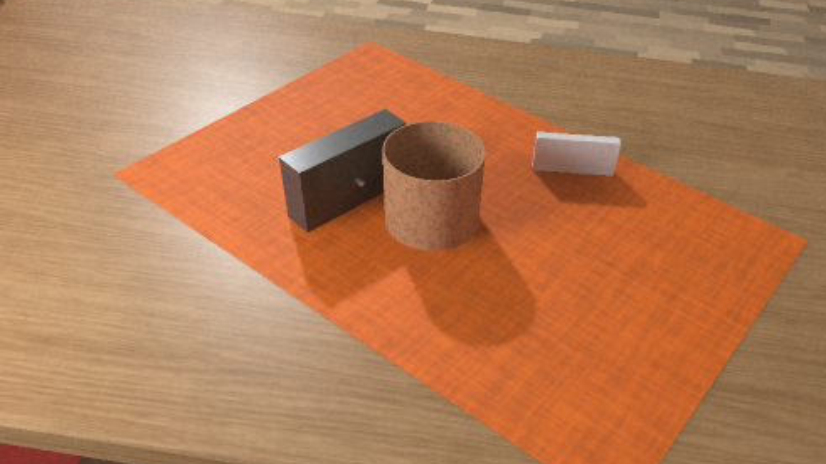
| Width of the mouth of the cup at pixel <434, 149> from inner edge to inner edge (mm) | 85 millimeters |
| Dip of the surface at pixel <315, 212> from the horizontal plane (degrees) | 90° |
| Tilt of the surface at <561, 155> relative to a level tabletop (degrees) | 90° |
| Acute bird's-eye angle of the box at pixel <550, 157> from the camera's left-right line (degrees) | 5° |
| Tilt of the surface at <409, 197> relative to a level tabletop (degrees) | 90° |
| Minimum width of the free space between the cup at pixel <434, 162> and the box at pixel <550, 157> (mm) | 85 millimeters |
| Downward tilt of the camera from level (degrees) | 42° |
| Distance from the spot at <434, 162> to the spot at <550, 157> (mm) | 124 millimeters |
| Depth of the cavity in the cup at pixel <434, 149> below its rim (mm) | 74 millimeters |
